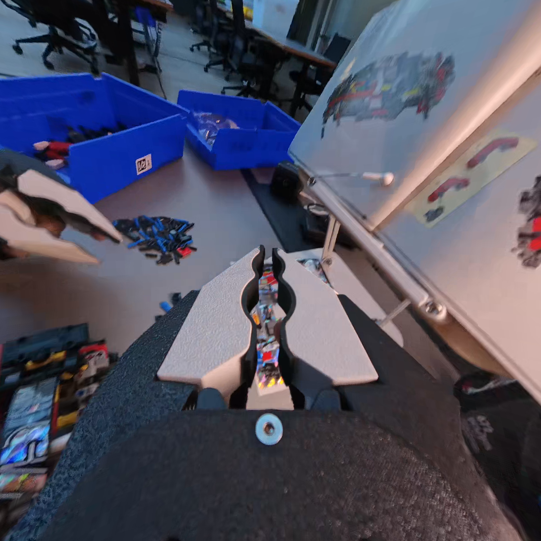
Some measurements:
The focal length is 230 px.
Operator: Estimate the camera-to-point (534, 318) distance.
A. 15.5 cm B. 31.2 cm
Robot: A.
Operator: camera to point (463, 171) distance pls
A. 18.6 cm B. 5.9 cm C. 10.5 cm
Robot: A.
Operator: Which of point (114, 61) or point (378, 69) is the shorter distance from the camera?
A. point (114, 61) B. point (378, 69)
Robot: B.
